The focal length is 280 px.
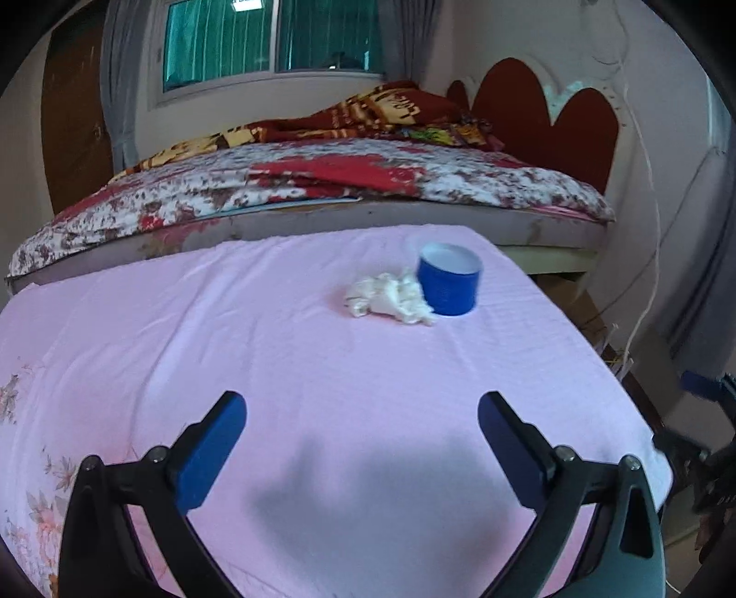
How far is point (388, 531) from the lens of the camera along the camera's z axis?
0.137 metres

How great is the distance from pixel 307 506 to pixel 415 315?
7.82 inches

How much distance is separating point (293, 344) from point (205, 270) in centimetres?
20.4

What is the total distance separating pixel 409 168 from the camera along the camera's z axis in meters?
0.521

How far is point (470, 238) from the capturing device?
450 mm

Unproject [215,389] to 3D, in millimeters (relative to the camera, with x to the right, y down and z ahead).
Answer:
(-125, 65, 214)

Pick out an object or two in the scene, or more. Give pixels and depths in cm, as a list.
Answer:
- pink-clothed table (322, 391): 22.0 cm
- bed (322, 184): 46.6 cm
- upturned blue paper cup (450, 285): 27.6 cm
- crumpled white tissue (390, 300): 27.0 cm

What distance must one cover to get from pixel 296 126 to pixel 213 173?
101.9 cm

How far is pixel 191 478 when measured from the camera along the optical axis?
65mm

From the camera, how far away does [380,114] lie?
1.088 m

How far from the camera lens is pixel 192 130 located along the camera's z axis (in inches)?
50.61

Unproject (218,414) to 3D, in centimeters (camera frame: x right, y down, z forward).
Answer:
(-5.4, 3.8, 9.2)

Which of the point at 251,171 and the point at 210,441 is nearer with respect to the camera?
the point at 210,441

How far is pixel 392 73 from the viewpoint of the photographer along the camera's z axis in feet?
4.409

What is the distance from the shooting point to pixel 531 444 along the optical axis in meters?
0.072

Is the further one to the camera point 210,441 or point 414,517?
point 414,517

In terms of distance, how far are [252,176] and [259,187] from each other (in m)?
0.025

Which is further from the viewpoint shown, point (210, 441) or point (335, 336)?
point (335, 336)
